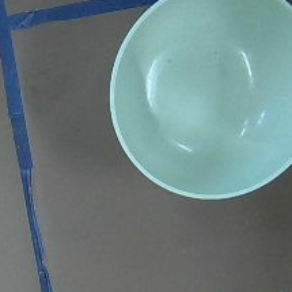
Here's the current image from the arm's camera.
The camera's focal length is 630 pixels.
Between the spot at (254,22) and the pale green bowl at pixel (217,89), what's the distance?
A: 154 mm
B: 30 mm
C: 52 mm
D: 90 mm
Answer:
C
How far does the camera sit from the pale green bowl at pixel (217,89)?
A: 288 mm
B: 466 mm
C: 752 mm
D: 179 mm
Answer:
B
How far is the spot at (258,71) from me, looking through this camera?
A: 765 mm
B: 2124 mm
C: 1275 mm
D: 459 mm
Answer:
D
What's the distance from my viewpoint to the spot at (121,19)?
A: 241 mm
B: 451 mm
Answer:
B
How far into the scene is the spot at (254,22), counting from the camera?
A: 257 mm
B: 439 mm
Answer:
B
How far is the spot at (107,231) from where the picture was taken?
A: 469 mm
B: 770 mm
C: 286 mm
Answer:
A
